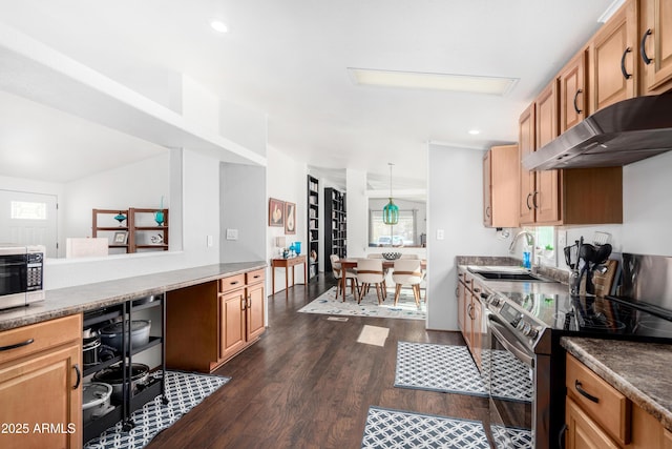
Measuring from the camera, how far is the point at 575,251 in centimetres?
224

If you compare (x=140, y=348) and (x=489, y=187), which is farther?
(x=489, y=187)

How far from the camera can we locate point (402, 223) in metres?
13.0

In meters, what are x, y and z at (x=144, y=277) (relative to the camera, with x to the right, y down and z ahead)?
(-1.54, 0.42, 2.80)

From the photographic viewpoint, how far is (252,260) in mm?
4211

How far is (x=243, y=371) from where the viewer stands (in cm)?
300

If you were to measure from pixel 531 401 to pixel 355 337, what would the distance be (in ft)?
8.88

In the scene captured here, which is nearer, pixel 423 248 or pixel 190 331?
pixel 190 331

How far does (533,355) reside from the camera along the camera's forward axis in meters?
1.41

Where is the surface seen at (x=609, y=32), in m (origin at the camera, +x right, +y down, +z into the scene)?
(1.21, -0.85, 1.54)

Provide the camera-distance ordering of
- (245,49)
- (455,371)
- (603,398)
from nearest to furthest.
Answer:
(603,398)
(245,49)
(455,371)

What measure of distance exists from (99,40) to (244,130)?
162 cm

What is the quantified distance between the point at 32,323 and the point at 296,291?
5459 millimetres

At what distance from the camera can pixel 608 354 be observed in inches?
44.4

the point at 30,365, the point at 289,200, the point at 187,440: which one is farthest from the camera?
the point at 289,200

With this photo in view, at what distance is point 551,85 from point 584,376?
1.77 meters

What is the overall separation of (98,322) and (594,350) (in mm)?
2341

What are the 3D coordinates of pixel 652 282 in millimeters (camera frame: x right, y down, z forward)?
(1569, 286, 1733)

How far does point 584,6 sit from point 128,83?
3.39m

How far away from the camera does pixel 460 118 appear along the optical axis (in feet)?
10.6

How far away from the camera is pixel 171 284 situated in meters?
2.39

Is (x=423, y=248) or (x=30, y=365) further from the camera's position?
(x=423, y=248)

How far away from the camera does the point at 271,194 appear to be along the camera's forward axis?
20.6ft
